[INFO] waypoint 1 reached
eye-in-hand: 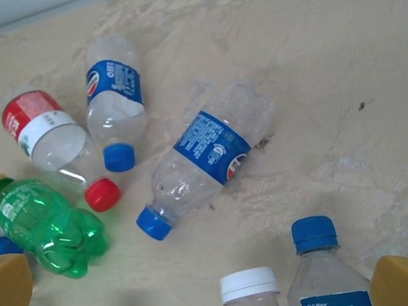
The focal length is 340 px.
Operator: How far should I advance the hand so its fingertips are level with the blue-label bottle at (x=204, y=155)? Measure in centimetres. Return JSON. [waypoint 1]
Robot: {"answer_cm": 17.6}
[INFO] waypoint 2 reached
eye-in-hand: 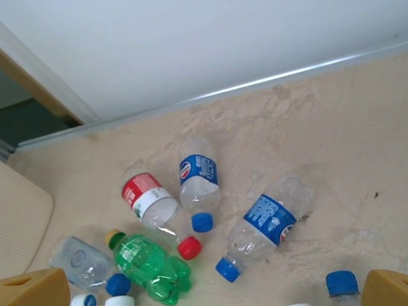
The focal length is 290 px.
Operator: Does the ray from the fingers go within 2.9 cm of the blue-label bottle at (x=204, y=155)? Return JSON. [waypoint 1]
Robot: {"answer": false}
